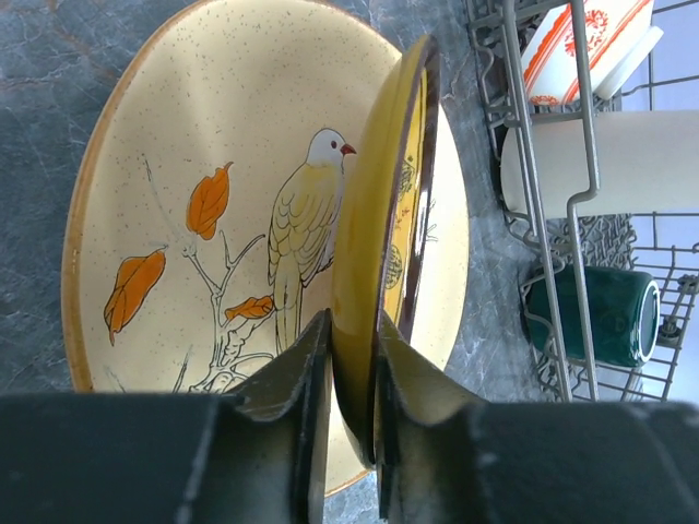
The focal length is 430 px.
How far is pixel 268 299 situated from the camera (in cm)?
17.1

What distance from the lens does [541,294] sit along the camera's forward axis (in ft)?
1.239

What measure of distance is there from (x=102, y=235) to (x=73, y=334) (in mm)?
27

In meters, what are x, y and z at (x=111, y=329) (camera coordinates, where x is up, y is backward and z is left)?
(-0.019, -0.120, 0.069)

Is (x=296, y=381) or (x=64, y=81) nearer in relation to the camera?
(x=296, y=381)

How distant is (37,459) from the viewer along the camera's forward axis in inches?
1.26

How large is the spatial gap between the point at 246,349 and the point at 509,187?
0.814 ft

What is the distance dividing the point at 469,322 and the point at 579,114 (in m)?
0.166

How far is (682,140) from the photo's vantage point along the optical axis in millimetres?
260

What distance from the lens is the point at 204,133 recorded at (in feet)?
0.461

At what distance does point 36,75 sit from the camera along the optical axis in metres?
0.130

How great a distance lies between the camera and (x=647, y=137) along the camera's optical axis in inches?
10.66

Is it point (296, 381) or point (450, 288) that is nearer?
point (296, 381)

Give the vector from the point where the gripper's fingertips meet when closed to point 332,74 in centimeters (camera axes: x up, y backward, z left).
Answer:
(9.5, -2.3, 0.8)

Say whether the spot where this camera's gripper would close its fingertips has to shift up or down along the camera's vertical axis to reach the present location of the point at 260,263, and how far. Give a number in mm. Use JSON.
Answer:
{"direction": "up", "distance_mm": 19}

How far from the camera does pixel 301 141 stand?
0.174 m

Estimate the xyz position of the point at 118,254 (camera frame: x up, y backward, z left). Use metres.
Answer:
(0.002, -0.121, 0.067)

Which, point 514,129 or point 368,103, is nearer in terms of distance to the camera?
point 368,103

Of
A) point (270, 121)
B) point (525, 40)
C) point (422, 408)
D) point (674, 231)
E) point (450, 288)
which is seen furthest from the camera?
point (674, 231)

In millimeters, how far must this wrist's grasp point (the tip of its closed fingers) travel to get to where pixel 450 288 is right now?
109

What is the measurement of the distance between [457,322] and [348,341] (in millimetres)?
147

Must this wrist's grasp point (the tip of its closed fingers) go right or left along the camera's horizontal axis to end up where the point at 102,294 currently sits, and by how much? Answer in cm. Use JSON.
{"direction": "left", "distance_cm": 6.8}

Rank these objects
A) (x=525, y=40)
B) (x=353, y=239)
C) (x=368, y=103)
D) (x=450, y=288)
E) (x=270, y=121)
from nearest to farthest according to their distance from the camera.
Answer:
(x=353, y=239), (x=270, y=121), (x=368, y=103), (x=450, y=288), (x=525, y=40)

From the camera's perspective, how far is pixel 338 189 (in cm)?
19.2

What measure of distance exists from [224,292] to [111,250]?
0.149 ft

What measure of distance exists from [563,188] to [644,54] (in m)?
0.100

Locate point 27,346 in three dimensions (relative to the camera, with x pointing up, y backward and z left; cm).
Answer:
(-2.6, -13.3, 10.3)
